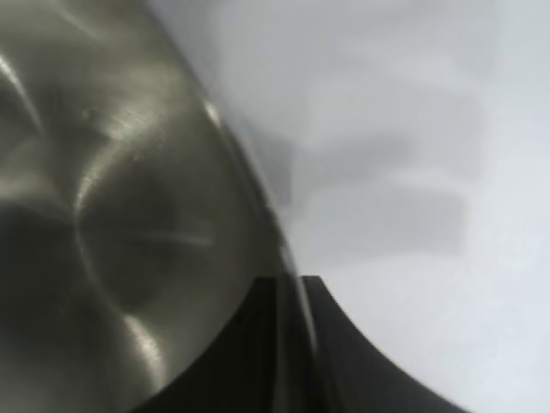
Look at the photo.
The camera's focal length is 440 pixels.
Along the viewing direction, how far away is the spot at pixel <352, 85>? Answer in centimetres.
17.5 centimetres.
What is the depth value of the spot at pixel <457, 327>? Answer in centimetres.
18.6 centimetres.
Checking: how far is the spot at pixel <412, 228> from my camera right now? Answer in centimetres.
18.2 centimetres.
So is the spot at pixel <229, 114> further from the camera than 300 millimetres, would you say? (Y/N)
N.
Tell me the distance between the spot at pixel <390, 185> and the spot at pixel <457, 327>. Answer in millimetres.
66 millimetres.
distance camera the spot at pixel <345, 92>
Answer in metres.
0.176 metres.
